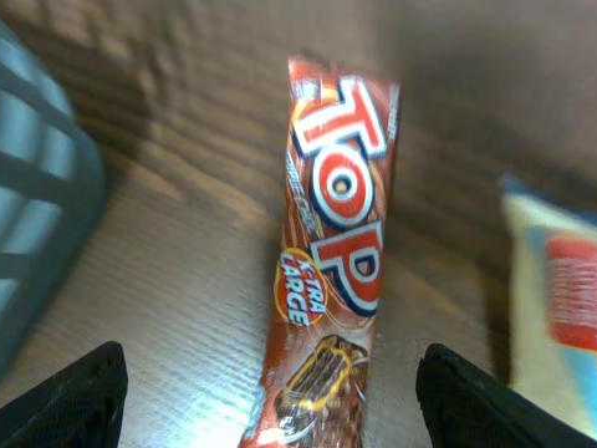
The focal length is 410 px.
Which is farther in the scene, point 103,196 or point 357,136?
point 103,196

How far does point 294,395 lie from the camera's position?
0.528ft

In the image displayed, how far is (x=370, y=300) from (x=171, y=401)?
0.096 metres

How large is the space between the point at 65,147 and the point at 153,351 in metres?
0.094

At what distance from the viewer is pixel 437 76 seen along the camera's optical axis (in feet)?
0.614

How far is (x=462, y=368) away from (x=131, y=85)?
19.2 centimetres

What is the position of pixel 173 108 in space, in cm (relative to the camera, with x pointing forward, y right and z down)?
(19.4, -6.1, -5.6)

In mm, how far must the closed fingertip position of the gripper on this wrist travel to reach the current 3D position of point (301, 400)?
76

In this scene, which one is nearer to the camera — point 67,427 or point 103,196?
point 67,427

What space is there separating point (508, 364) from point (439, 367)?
97 mm

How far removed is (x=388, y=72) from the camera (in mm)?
189

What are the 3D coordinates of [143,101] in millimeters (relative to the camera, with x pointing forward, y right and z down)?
(195, -77, -61)

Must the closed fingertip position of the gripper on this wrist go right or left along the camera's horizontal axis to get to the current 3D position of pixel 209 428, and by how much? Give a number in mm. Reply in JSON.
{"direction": "left", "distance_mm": 30}

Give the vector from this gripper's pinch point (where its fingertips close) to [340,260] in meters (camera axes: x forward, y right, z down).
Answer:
(0.067, 0.024, -0.019)

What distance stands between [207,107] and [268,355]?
0.387 ft

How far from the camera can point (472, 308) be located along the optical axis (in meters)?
0.170

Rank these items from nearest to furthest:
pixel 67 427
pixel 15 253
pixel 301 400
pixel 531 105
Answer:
pixel 67 427 → pixel 15 253 → pixel 301 400 → pixel 531 105

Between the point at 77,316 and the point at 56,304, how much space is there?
0.013 m

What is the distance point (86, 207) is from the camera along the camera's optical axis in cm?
17.8

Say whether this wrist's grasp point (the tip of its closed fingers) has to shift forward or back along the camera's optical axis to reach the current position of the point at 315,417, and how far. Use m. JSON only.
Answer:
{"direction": "forward", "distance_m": 0.065}

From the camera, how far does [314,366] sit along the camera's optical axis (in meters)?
0.162

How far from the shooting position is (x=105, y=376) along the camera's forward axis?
8.3 cm

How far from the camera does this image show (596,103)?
180 mm

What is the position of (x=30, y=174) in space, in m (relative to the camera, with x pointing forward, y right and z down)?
(0.134, -0.094, -0.017)

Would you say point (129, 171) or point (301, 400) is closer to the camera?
point (301, 400)

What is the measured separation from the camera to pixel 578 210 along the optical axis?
0.570ft

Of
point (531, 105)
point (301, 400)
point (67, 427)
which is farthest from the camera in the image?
point (531, 105)
